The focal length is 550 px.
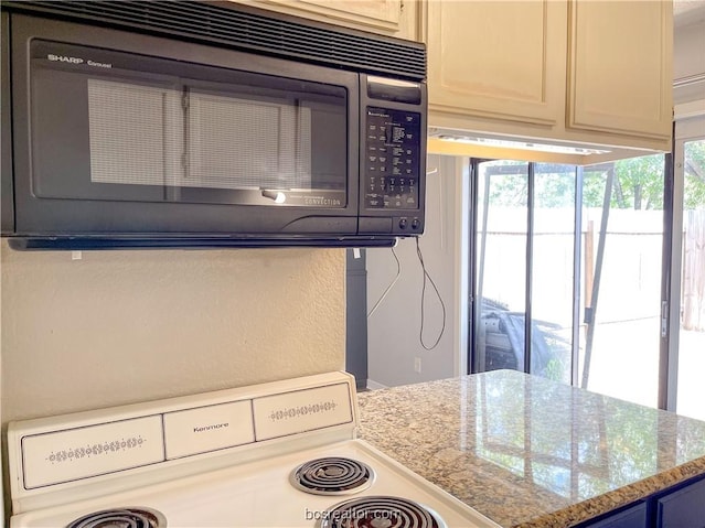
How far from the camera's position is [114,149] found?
0.76 meters

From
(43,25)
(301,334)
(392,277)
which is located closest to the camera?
(43,25)

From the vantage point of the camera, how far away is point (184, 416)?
102 centimetres

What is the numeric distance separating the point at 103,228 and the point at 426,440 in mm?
817

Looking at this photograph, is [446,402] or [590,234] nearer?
[446,402]

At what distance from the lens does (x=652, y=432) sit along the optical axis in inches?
51.1

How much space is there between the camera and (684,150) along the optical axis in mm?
2963

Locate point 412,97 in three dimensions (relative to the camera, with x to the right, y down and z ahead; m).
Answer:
(0.10, -0.29, 0.97)

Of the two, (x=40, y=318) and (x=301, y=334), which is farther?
(x=301, y=334)

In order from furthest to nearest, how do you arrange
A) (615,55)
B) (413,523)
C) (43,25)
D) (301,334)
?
(615,55) > (301,334) > (413,523) > (43,25)

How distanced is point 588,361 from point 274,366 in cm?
297

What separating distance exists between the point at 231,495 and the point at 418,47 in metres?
0.86

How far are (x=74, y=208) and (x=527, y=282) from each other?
332cm

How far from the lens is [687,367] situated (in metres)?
3.03

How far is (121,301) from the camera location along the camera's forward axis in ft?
3.36

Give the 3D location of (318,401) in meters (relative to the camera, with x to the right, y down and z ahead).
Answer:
(-0.07, 0.29, 1.16)

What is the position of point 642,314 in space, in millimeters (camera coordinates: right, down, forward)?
(1706, 298, 3250)

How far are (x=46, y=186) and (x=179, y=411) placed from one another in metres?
0.48

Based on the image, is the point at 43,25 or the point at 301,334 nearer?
the point at 43,25

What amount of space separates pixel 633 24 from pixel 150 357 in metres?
1.46

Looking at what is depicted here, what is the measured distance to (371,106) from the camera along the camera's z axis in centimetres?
94

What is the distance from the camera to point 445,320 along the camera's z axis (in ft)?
12.7

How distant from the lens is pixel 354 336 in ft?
14.4
